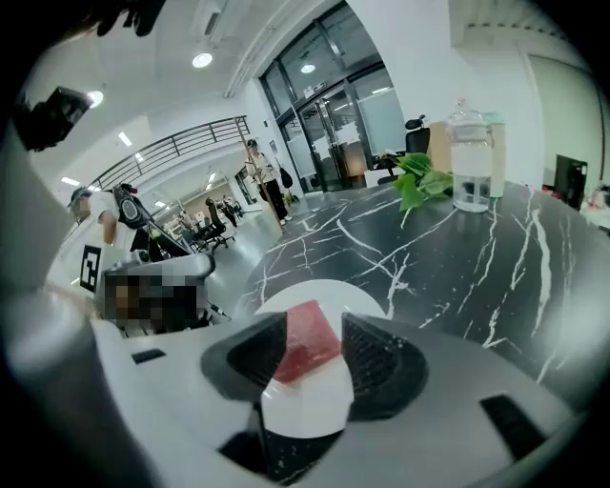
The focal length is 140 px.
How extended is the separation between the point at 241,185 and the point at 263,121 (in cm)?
220.8

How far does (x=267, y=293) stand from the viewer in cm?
20.9

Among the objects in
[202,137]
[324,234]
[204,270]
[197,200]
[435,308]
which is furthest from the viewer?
[197,200]

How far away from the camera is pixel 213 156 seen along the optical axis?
3.50 m

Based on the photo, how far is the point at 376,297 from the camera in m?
0.14

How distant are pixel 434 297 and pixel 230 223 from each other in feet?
16.46

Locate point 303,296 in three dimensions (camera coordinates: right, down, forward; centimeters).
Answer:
(-0.7, 6.5, 16.8)

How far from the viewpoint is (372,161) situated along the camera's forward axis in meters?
2.82

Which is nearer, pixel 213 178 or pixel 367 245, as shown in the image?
pixel 367 245

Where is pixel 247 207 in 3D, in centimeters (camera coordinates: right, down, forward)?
(-225.5, -130.3, 491.6)

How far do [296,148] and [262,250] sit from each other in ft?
10.94

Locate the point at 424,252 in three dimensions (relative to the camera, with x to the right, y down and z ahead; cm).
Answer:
(15.5, 1.2, 16.4)

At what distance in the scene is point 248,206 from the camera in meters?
4.88

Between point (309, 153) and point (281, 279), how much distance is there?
431.9cm

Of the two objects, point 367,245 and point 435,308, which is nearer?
point 435,308

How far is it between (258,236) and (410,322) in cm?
303.3

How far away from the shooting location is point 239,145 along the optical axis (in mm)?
3851

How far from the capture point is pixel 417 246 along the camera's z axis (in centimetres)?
17.8

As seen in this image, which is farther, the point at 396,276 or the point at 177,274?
the point at 396,276

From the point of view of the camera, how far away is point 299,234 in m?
0.36

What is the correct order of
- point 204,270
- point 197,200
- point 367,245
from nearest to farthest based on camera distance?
point 204,270
point 367,245
point 197,200

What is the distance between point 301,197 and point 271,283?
178.67 inches

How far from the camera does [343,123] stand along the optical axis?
2.70m
